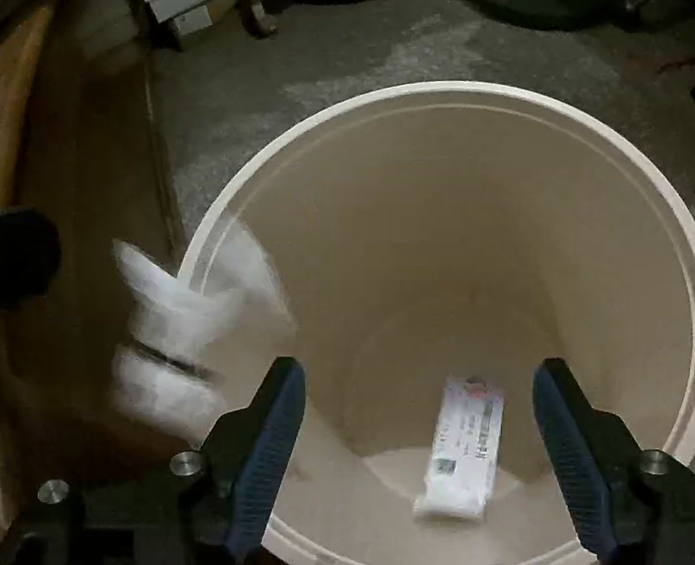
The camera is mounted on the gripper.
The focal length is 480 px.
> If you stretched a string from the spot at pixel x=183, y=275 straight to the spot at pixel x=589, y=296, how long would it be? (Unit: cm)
~27.1 centimeters
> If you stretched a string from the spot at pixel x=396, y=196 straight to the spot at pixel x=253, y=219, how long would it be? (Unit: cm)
~10.7 centimeters
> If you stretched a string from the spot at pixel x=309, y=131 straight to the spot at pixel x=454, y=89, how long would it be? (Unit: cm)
~8.6 centimeters
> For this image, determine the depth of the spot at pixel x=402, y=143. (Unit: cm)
~28.6 centimeters
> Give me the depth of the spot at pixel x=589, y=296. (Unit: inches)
~12.5 inches
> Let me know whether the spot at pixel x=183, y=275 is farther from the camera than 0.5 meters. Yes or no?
no
